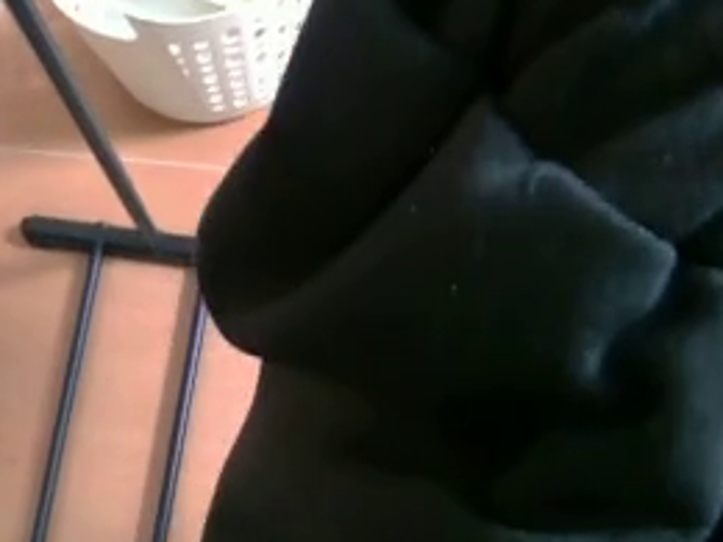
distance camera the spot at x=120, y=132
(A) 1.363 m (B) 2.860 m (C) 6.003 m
A
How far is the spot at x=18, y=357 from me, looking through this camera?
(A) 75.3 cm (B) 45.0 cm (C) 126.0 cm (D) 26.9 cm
C
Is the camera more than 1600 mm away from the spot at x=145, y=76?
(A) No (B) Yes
A
